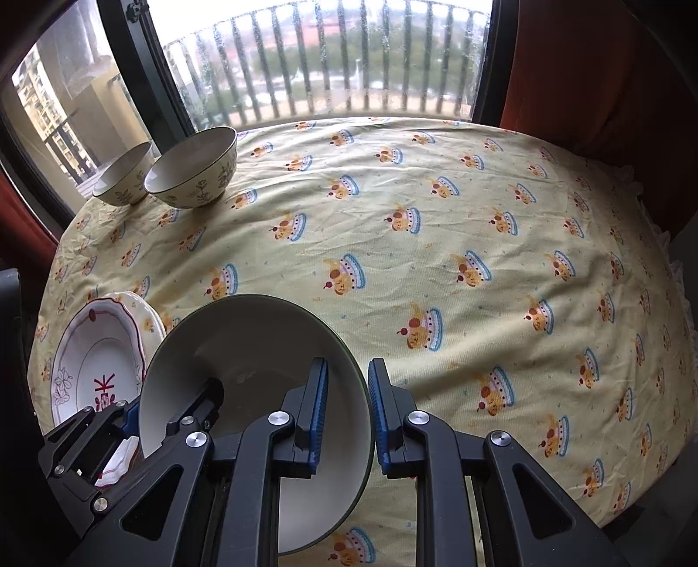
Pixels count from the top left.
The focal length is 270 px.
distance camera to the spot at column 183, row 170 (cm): 27.9
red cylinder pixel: Not in this picture.
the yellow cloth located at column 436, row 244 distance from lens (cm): 24.6
